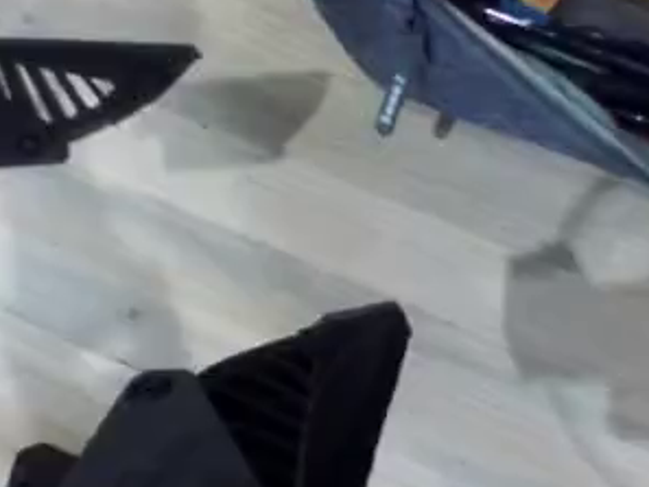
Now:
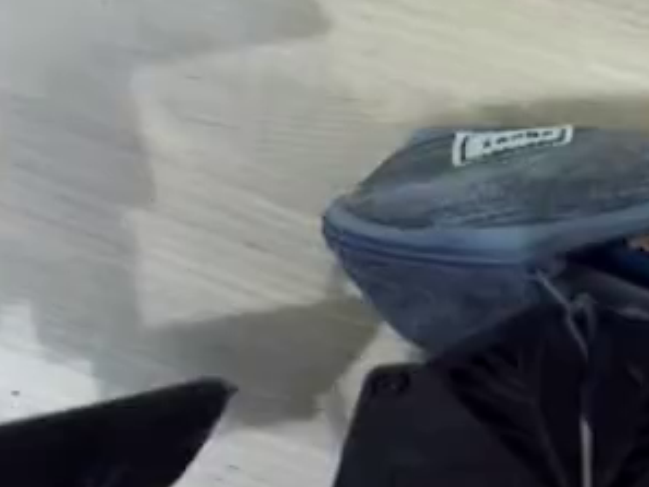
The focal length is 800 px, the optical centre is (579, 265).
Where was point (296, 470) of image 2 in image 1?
[295, 183]
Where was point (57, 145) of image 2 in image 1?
out of view
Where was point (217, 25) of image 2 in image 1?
out of view
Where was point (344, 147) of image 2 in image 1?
out of view
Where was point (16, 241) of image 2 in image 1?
[114, 5]
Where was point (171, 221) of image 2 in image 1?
out of view
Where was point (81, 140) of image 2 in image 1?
out of view
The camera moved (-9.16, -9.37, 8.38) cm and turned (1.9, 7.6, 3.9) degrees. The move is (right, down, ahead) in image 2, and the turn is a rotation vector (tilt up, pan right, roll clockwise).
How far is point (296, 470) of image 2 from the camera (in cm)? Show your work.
Match in image 1: (295, 183)
Lens distortion: small
Without the rotation = (295, 183) rotated by (-1.9, -7.6, -3.9) degrees = (165, 230)
Disparity in y = 230 − 470 = -240 px
Pixels from centre = 230 − 265 = -35 px
Depth = (focal length × move down − pixels from centre × move ahead) / disparity = (800 × (-9.37) − (-35) × 8.38) / (-240) = (-7496 − (-293.3)) / (-240) = -7202.7 / (-240) = 30.0 cm
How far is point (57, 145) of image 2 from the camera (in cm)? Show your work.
Match in image 1: out of view, so can't triangulate
Estimated depth ≈ 28.9 cm
